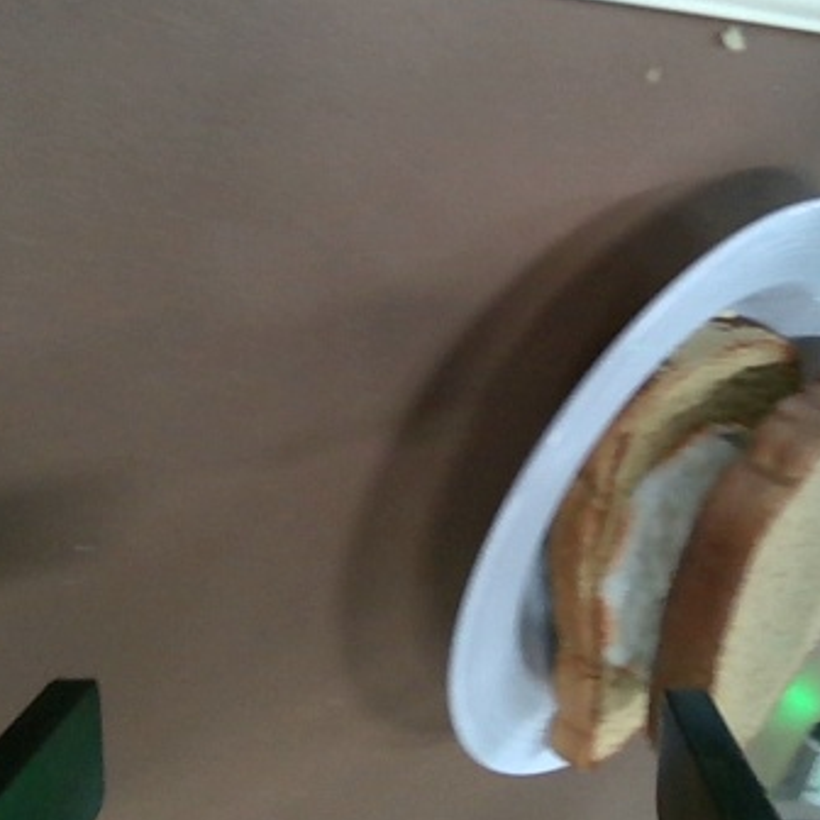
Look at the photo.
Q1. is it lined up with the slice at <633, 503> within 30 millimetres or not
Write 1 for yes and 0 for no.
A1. 0

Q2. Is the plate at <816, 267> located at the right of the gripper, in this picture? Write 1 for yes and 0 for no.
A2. 1

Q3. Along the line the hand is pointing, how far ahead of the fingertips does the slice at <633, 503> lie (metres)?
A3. 0.124 metres

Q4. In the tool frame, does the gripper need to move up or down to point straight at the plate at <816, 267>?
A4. up

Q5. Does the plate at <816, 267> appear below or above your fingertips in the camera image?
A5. above

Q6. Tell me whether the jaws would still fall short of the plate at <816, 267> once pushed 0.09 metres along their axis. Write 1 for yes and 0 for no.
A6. 1

